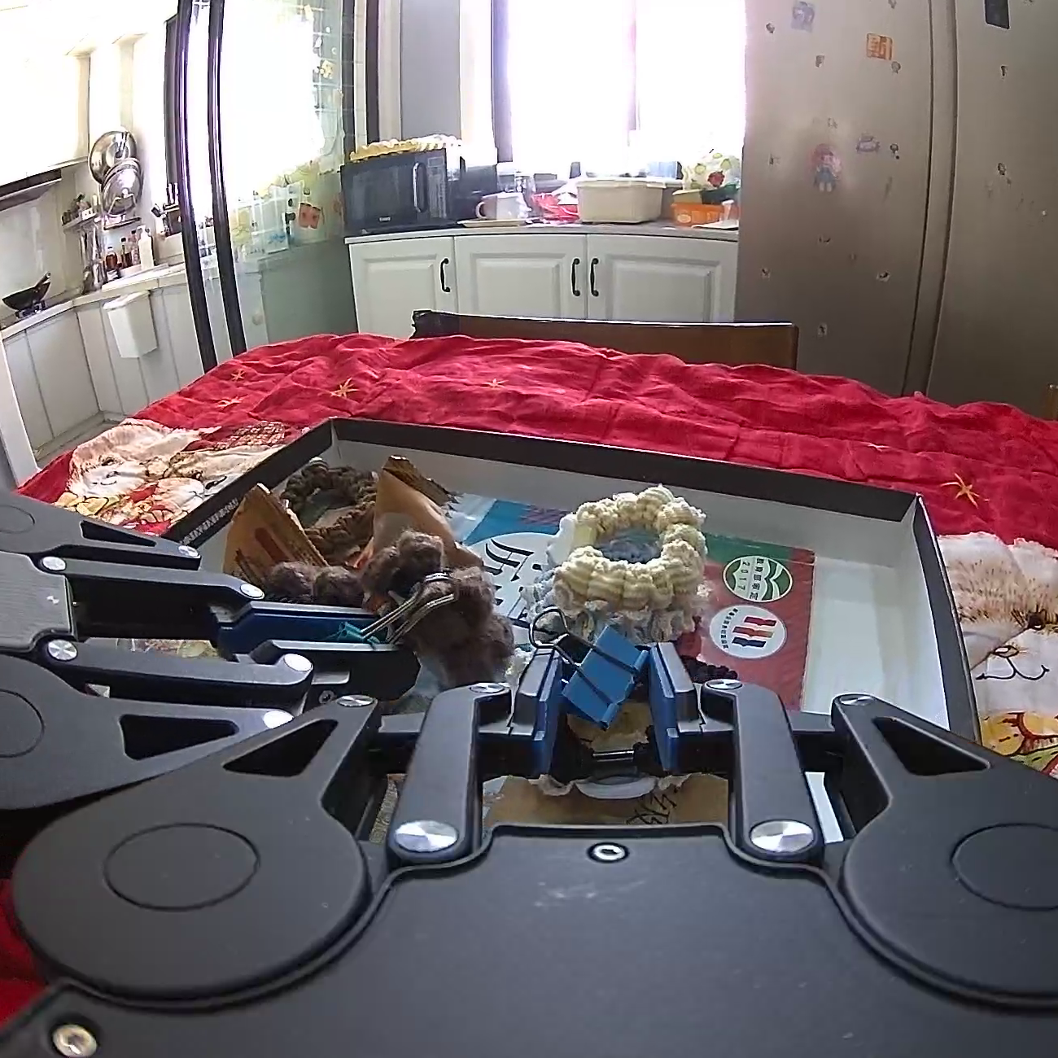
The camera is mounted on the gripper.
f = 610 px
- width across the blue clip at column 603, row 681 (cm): 1.3
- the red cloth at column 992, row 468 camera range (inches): 13.7
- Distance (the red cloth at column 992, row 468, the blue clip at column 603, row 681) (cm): 34.4
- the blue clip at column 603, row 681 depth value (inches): 5.2
